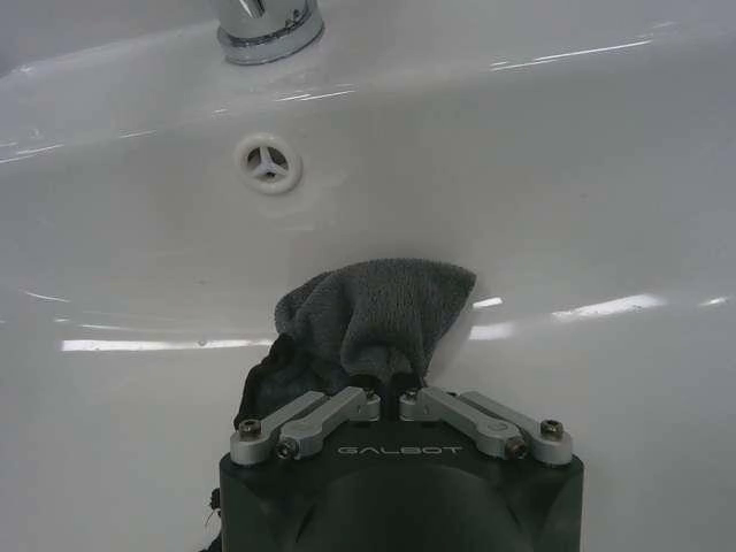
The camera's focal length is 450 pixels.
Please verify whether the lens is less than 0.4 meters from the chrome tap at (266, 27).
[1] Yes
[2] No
1

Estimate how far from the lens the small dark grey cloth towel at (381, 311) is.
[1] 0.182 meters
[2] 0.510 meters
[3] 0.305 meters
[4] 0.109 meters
1

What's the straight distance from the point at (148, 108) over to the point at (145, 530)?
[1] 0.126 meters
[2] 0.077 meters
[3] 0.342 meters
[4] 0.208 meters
4

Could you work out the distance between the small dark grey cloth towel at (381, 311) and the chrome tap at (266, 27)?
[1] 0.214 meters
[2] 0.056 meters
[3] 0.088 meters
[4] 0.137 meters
4

